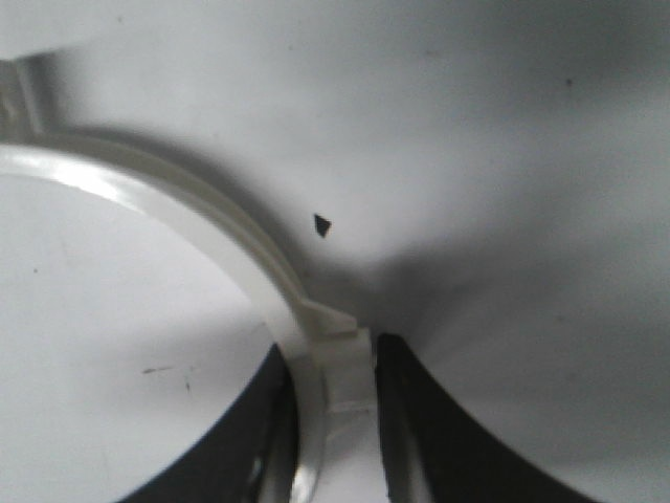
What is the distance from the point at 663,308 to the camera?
0.414ft

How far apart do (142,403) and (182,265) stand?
0.134 ft

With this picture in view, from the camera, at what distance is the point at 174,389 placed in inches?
5.35

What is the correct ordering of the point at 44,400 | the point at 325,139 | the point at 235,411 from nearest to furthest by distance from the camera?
the point at 235,411 → the point at 325,139 → the point at 44,400

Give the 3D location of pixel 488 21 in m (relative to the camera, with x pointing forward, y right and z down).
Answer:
(0.110, 0.033, -0.046)

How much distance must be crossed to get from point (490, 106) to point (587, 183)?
29 millimetres

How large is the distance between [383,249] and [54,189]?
79mm

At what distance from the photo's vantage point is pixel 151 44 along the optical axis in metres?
0.113

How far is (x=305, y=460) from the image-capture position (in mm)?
70

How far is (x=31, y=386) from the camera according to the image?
13.7 cm

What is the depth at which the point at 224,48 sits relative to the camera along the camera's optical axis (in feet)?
0.370

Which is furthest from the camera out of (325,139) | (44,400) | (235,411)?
(44,400)

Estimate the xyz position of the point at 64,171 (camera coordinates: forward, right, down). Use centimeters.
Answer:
(10.2, -5.2, -1.3)

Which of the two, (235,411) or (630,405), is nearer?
(235,411)

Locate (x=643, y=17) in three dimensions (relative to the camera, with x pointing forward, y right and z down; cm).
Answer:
(10.9, 6.5, -4.7)

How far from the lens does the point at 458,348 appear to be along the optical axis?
130 millimetres

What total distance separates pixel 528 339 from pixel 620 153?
0.159 ft

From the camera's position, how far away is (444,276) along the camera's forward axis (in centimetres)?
12.5

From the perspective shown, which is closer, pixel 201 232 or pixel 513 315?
pixel 201 232

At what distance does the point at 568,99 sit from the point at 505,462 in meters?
0.081

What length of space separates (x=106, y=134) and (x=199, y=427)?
0.078m

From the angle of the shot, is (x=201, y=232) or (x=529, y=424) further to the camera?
(x=529, y=424)

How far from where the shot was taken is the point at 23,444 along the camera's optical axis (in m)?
0.142
